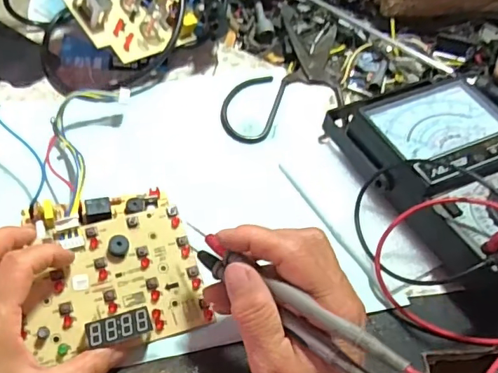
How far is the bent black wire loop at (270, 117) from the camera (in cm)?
44.9
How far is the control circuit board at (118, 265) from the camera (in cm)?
33.6
